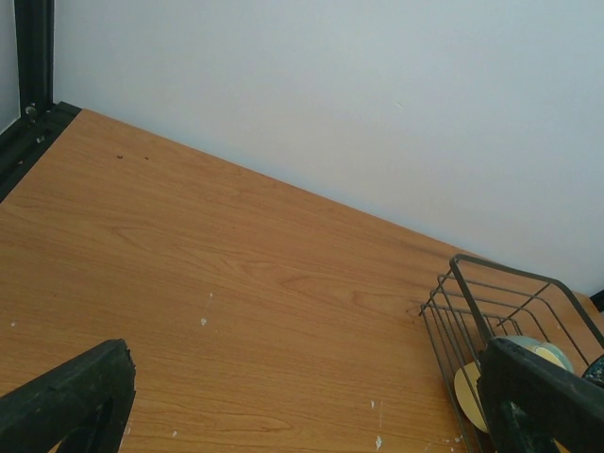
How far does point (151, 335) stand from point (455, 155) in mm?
516

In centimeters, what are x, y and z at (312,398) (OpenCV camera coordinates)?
(1.4, 17.7, 38.0)

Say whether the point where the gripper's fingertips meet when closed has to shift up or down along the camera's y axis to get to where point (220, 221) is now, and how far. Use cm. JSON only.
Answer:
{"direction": "up", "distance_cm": 4.3}

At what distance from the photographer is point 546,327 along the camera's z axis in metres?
0.686

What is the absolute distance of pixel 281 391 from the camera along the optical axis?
37.0 centimetres

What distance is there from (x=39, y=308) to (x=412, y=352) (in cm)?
42.6

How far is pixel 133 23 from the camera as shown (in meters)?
0.457

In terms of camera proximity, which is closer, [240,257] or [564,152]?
[240,257]

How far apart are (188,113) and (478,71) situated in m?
0.414

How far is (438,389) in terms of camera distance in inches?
18.34

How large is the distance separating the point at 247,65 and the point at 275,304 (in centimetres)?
31.7

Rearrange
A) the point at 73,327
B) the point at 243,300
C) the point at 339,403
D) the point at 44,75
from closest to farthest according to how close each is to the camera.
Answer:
the point at 73,327
the point at 339,403
the point at 243,300
the point at 44,75

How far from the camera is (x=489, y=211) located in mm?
685

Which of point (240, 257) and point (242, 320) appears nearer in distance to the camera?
point (242, 320)

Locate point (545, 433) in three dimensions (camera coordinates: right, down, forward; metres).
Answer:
(0.051, 0.043, 0.076)

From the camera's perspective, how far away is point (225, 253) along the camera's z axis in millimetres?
457

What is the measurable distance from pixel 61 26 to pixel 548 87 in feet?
2.171

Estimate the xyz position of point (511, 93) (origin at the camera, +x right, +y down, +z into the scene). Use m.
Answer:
(0.308, -0.194, 0.529)

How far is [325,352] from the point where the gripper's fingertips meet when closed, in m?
0.349

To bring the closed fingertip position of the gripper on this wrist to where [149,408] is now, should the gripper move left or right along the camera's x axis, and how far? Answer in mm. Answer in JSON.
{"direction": "left", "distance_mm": 127}

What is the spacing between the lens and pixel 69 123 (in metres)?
0.500

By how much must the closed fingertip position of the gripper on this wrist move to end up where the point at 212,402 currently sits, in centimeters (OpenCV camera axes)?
(-8.0, 12.4, 23.9)

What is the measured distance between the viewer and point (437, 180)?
2.077ft

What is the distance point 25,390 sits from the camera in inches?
2.59

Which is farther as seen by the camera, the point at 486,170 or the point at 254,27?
the point at 486,170

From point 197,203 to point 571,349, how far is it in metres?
0.710

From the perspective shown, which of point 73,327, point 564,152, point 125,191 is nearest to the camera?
point 73,327
